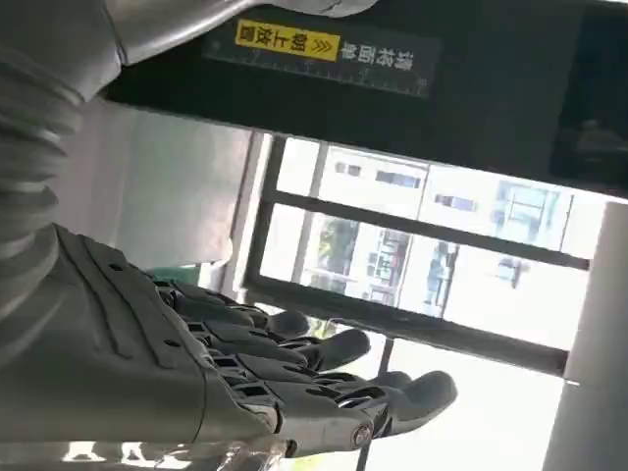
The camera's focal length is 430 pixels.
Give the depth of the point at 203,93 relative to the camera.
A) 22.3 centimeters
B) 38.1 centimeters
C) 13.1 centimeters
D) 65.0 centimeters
B)
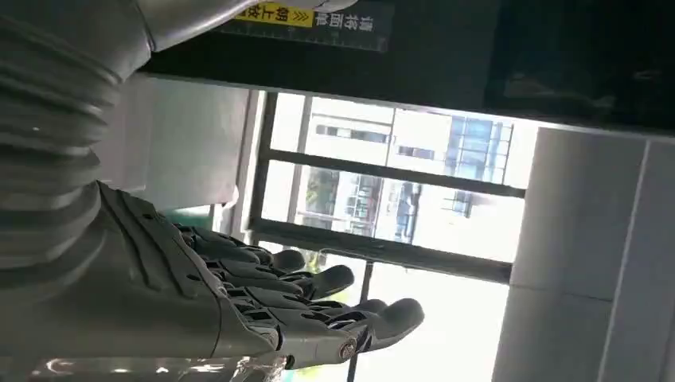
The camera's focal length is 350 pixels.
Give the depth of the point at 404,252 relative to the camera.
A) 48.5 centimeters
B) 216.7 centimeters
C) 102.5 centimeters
B)
